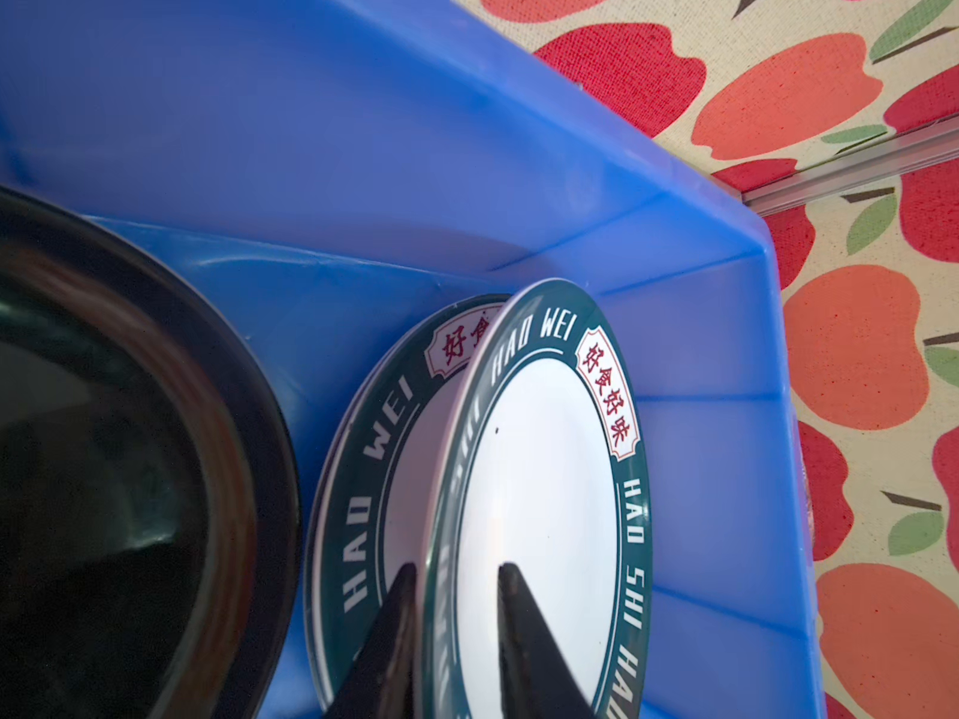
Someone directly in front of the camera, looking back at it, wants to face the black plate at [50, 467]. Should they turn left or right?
right
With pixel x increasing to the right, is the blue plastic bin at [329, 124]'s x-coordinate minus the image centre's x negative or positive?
negative
